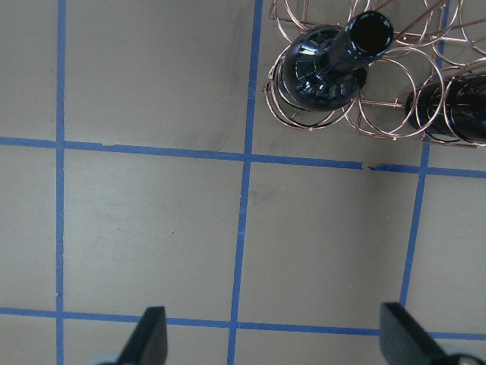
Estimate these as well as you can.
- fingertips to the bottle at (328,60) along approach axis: 10.4 centimetres
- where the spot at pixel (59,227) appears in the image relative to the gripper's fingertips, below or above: above
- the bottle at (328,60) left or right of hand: right
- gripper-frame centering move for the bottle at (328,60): right by 4.8 centimetres and up by 13.7 centimetres
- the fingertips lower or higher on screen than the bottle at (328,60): lower
